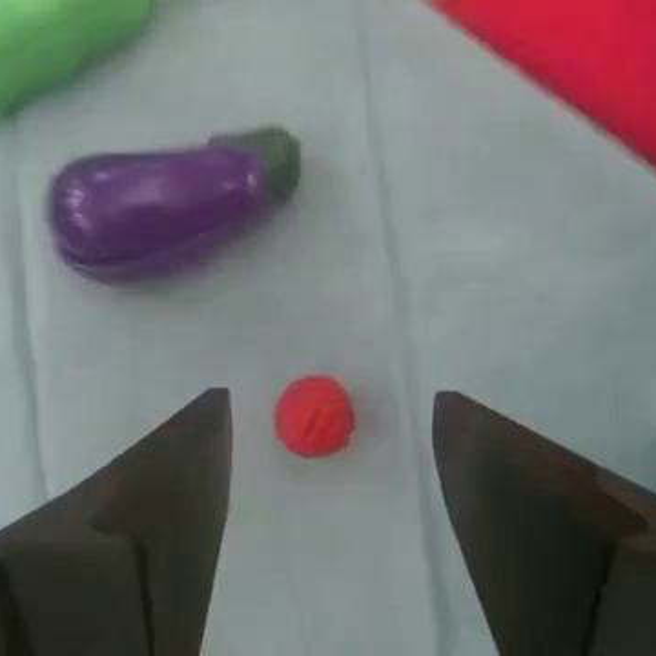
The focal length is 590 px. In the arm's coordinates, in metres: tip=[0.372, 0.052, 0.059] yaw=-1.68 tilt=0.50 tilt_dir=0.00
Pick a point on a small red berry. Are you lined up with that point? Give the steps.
Small red berry: pixel (314, 418)
Going straight down, the gripper lands at: (334, 419)
Error right in the image ~ -0.006 m
Error up in the image ~ 0.000 m
Image right, in the arm's axes = (cos(yaw), sin(yaw)) = (cos(-1.68), sin(-1.68)) = (-0.109, -0.994)
Image up, in the arm's axes = (-sin(yaw), cos(yaw)) = (0.994, -0.109)
Move = error right * image right + error up * image up = -0.006 * (-0.109, -0.994) + 0.000 * (0.994, -0.109) = (0.001, 0.006) m
Goal = tip + move = (0.372, 0.052) + (0.001, 0.006) = (0.373, 0.058) m
Distance to move = sqrt(0.001**2 + 0.006**2) = 0.006 m
Lined up (within 0.02 m)? 0.006 < 0.02, so yes
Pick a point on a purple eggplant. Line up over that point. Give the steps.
Purple eggplant: pixel (161, 203)
Going straight down, the gripper lands at: (334, 419)
Error right in the image ~ -0.045 m
Error up in the image ~ 0.056 m
Image right, in the arm's axes = (cos(yaw), sin(yaw)) = (cos(-1.68), sin(-1.68)) = (-0.109, -0.994)
Image up, in the arm's axes = (-sin(yaw), cos(yaw)) = (0.994, -0.109)
Move = error right * image right + error up * image up = -0.045 * (-0.109, -0.994) + 0.056 * (0.994, -0.109) = (0.061, 0.039) m
Goal = tip + move = (0.372, 0.052) + (0.061, 0.039) = (0.433, 0.091) m
Distance to move = sqrt(0.061**2 + 0.039**2) = 0.072 m
Already lined up (within 0.02 m)? 0.072 >= 0.02, so no
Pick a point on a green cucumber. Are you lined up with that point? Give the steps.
Green cucumber: pixel (4, 57)
Going straight down, the gripper lands at: (334, 419)
Error right in the image ~ -0.093 m
Error up in the image ~ 0.102 m
Image right, in the arm's axes = (cos(yaw), sin(yaw)) = (cos(-1.68), sin(-1.68)) = (-0.109, -0.994)
Image up, in the arm's axes = (-sin(yaw), cos(yaw)) = (0.994, -0.109)
Move = error right * image right + error up * image up = -0.093 * (-0.109, -0.994) + 0.102 * (0.994, -0.109) = (0.112, 0.081) m
Goal = tip + move = (0.372, 0.052) + (0.112, 0.081) = (0.484, 0.133) m
Distance to move = sqrt(0.112**2 + 0.081**2) = 0.138 m
Lined up (within 0.02 m)? 0.138 >= 0.02, so no
